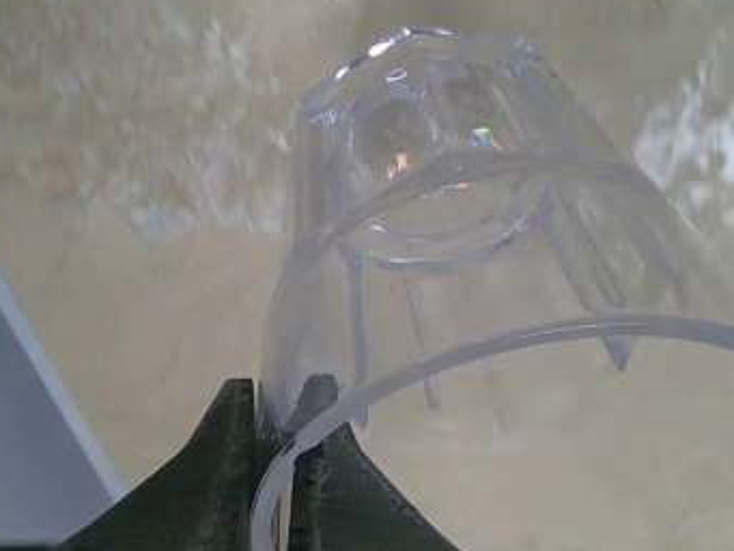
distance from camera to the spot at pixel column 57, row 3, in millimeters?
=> ~220 millimeters
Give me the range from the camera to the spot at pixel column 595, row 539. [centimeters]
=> ~29.0 centimeters
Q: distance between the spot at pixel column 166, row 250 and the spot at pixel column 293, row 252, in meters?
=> ~0.042 meters
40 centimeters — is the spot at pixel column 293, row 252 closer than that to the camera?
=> yes
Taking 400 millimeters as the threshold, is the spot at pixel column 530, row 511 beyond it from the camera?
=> no
